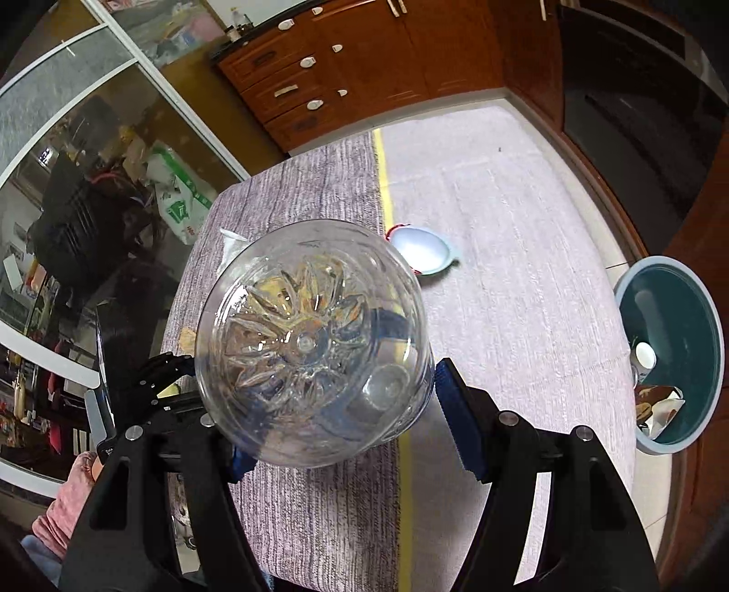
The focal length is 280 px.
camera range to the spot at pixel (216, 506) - 1.7 inches
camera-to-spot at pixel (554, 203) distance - 9.0 inches
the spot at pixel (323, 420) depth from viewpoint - 3.0 inches
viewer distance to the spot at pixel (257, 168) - 46.2 inches
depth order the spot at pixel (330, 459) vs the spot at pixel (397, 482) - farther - the spot at pixel (397, 482)
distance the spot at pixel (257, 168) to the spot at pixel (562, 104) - 51.7 inches
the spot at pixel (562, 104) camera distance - 23.8 inches
